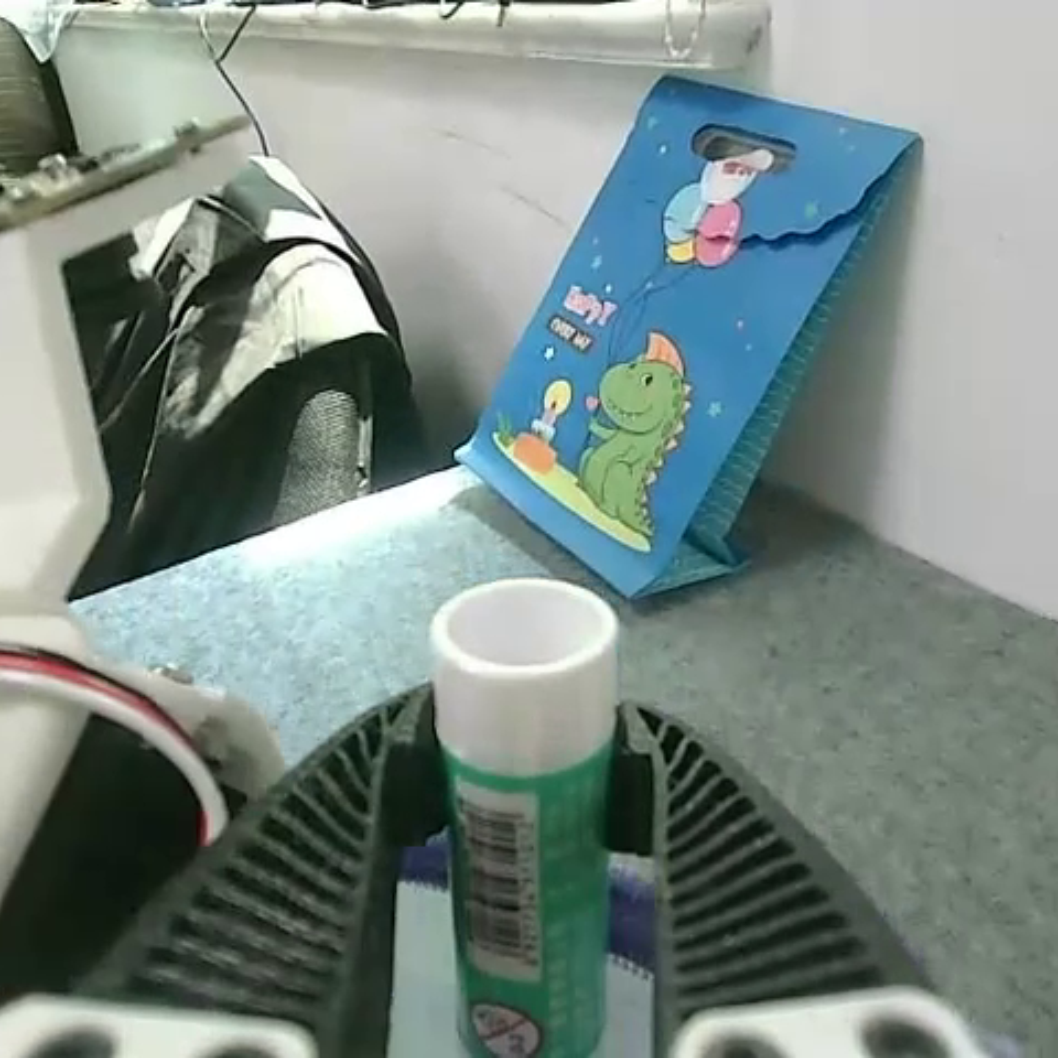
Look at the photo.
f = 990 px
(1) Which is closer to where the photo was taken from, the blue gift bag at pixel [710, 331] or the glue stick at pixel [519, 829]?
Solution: the glue stick
